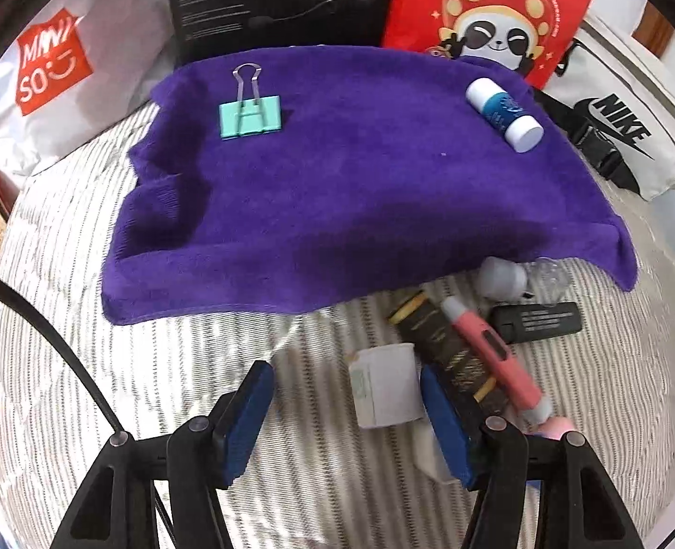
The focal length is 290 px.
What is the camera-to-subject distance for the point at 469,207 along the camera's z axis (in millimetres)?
169

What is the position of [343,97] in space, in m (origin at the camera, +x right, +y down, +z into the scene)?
(0.004, -0.146, 0.208)

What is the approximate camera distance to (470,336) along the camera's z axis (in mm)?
127

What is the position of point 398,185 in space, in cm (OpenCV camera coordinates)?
(3.7, -5.5, 17.0)

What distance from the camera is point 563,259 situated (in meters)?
0.167

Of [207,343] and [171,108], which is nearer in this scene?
[207,343]

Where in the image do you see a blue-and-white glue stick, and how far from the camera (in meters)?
(504,114), 0.191 meters

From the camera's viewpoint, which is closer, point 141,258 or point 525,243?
point 141,258

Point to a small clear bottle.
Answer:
[501, 278]

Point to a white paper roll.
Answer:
(386, 391)

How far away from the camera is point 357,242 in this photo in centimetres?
11.3

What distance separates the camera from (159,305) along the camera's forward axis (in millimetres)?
120

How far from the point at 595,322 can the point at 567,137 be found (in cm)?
26.2

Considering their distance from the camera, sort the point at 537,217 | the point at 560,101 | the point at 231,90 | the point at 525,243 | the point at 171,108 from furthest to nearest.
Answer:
the point at 560,101
the point at 231,90
the point at 537,217
the point at 171,108
the point at 525,243

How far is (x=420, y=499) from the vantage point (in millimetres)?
102

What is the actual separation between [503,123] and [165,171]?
25.5cm

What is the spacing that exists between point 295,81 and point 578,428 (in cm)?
33.5

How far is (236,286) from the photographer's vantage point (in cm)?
11.7

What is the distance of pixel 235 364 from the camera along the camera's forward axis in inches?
4.94

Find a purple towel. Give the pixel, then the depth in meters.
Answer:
[352,190], 0.165 meters

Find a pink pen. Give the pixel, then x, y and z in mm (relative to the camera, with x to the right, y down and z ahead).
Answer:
[494, 356], at (76, 39, 121)

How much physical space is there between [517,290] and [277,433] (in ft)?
0.454

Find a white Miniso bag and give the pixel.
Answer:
(54,72)
